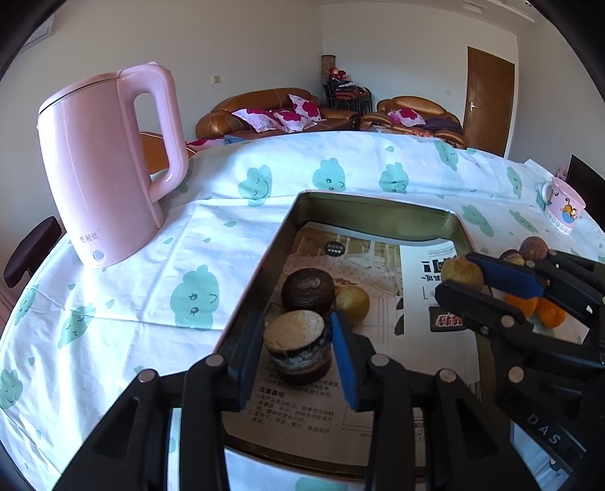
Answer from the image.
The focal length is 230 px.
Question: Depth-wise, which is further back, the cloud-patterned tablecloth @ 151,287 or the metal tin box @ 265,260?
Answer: The cloud-patterned tablecloth

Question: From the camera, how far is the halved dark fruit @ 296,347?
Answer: 10.4 cm

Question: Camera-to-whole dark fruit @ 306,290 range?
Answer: 14.5 cm

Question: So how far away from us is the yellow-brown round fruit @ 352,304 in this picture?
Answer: 13.8 cm

